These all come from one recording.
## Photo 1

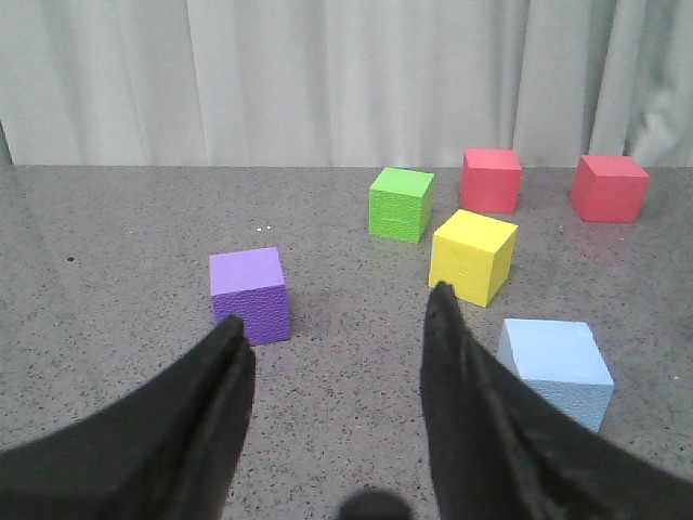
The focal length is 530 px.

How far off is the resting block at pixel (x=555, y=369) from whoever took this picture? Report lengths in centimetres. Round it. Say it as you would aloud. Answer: thirty-six centimetres
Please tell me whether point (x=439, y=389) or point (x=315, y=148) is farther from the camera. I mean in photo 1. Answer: point (x=315, y=148)
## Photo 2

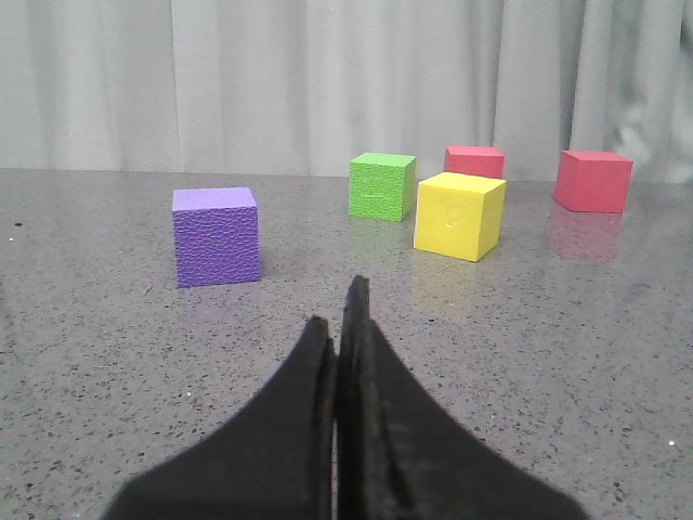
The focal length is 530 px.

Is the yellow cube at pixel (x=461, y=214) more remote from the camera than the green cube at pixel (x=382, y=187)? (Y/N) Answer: N
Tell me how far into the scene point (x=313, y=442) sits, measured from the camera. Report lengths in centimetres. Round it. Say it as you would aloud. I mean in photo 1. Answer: thirty-eight centimetres
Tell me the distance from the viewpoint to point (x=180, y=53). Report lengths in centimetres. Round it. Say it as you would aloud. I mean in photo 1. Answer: seventy-one centimetres
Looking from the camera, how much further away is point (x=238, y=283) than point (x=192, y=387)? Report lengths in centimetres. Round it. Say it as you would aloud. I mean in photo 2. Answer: thirteen centimetres
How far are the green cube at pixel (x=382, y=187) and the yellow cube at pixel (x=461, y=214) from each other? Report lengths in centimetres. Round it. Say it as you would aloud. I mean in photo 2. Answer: thirteen centimetres
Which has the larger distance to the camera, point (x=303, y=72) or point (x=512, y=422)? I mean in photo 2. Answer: point (x=303, y=72)
